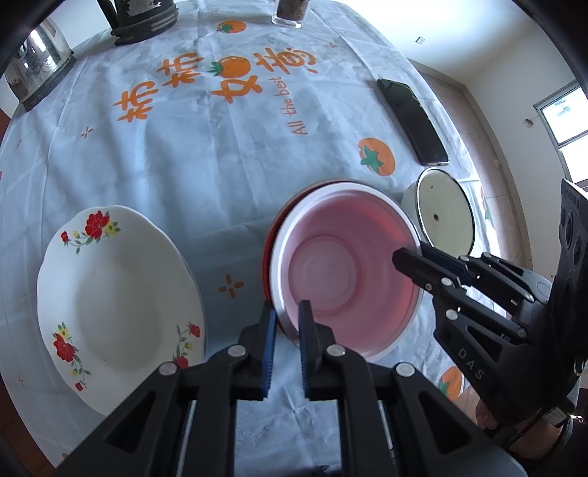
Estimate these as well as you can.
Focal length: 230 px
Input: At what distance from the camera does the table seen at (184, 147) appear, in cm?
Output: Its depth is about 19.2 centimetres.
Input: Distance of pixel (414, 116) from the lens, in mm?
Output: That's 257 millimetres.
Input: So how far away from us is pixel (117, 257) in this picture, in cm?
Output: Around 14.7 centimetres.
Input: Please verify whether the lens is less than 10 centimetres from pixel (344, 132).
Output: Nope
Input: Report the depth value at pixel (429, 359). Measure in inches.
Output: Somewhere near 8.5 inches.
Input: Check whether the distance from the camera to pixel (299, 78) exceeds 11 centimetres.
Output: Yep
